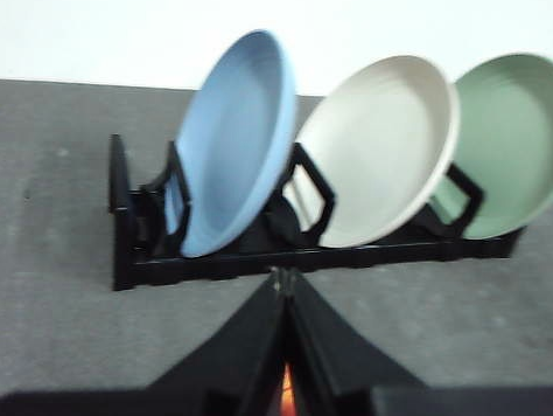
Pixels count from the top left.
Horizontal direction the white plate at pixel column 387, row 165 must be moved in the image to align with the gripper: left.
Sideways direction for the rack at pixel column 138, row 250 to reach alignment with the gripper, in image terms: right.
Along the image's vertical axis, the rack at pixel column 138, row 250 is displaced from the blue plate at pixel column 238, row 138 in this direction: down.
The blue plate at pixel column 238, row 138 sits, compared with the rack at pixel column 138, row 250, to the right in the photo.
